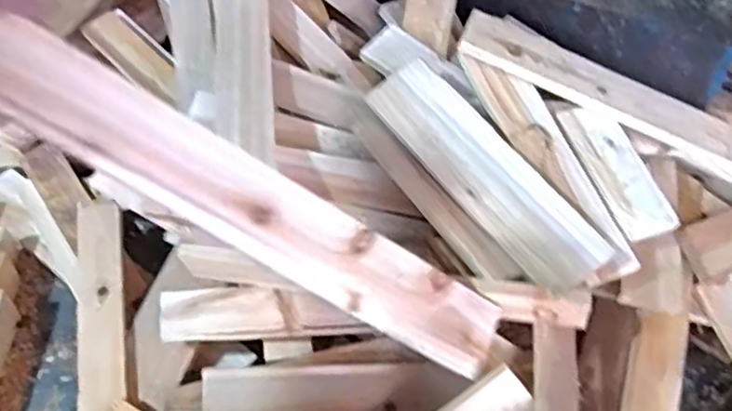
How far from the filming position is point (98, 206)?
77.4cm

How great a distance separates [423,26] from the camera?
80.0 centimetres

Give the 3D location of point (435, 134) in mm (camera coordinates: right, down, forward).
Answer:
(72, -74, 688)

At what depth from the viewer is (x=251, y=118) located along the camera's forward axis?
699mm

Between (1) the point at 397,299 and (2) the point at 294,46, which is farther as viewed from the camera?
(2) the point at 294,46

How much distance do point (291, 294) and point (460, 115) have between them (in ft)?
0.84

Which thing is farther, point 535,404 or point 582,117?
point 582,117

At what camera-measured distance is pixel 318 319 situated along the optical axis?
2.210 ft

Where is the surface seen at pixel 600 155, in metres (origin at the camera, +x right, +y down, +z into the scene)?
(0.245, -0.052, 0.693)

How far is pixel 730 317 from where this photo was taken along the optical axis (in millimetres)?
680

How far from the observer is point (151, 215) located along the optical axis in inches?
27.39

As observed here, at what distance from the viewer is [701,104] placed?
753 mm

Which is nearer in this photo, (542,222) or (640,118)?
(542,222)

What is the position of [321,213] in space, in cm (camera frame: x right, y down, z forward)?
(-3.4, 0.6, 50.6)

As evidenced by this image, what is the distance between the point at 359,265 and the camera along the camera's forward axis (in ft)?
1.72

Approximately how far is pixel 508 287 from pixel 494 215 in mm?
90

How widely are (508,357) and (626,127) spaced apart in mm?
284

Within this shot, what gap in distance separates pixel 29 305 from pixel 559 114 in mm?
655

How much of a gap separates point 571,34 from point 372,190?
1.006ft

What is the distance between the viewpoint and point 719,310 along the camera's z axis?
2.238 feet

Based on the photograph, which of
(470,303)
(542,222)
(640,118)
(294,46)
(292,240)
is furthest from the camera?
(294,46)

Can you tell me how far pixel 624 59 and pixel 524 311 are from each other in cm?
35.4

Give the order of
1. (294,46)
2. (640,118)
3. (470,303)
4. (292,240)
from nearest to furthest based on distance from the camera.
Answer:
(292,240) → (470,303) → (640,118) → (294,46)
